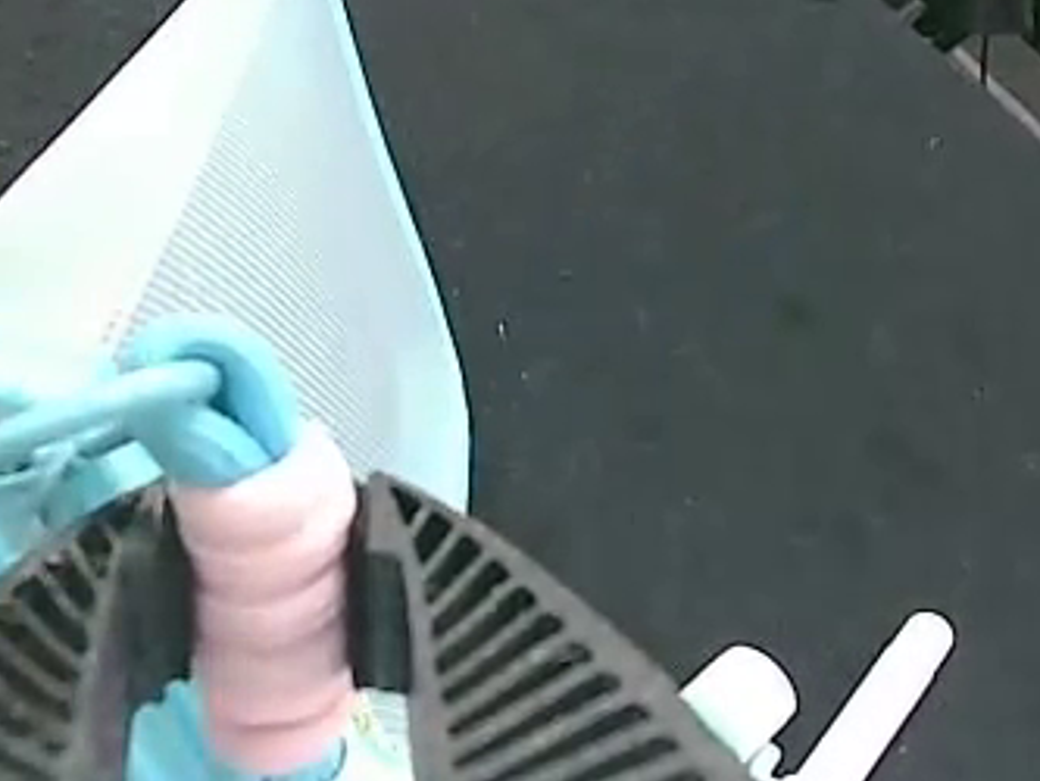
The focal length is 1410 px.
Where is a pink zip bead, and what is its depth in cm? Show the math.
Position in the image: (270, 616)
Opposite edges: (197, 612), (345, 593)
Apparent span = sqrt((345 - 197)**2 + (612 - 593)**2) = 149 px
True span ~ 1.4 cm
Depth = focal length * true span / apparent span = 1410 * 1.4 / 149 = 13.2 cm
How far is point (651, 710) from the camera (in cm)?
9.6
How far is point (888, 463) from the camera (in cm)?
36.7
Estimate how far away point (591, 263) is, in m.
0.374
